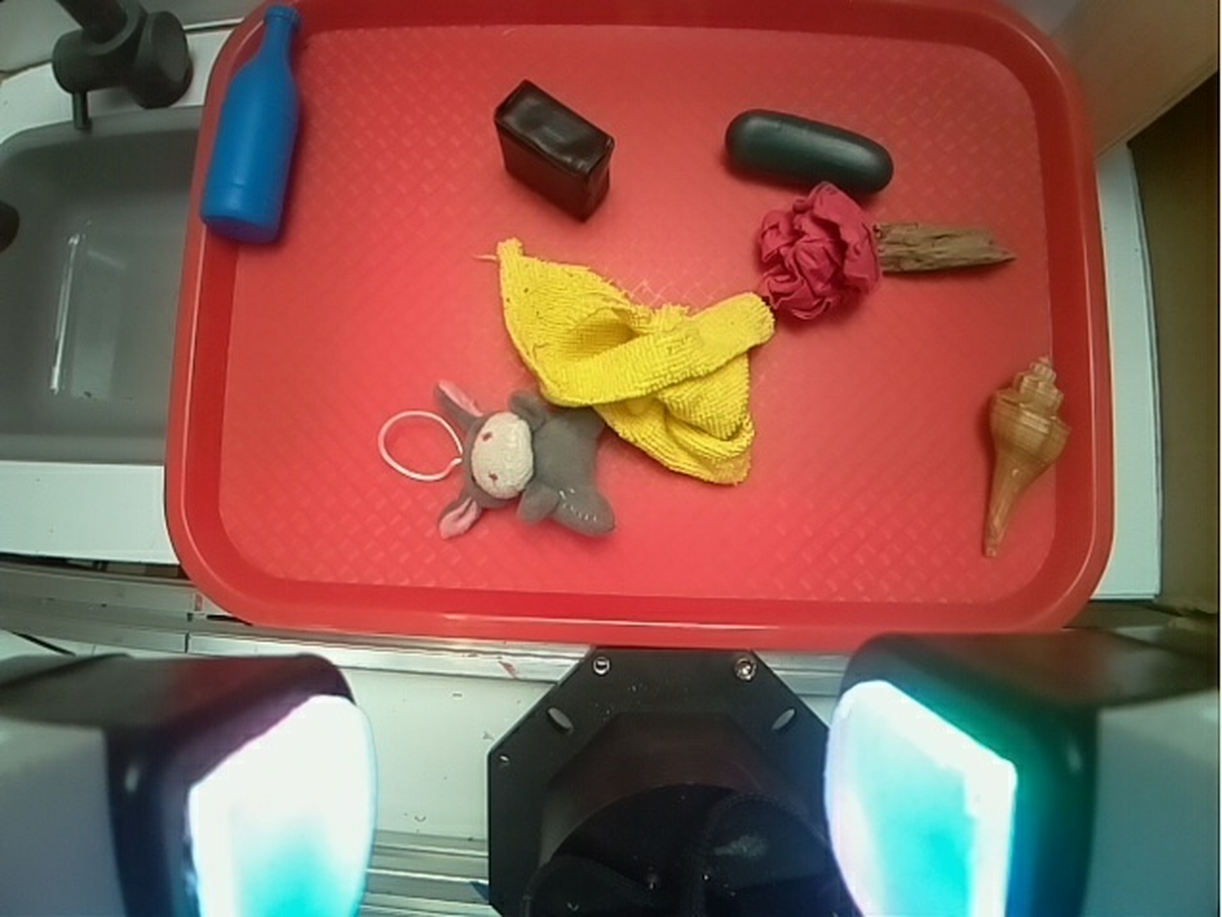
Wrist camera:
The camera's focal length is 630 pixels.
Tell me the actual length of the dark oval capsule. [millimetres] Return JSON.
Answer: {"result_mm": 76}
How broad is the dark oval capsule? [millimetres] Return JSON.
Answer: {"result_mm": 29}
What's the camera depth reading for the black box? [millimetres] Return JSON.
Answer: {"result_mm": 253}
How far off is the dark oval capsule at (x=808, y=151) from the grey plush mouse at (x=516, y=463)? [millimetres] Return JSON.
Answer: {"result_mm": 190}
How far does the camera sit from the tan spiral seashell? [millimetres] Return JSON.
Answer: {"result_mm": 264}
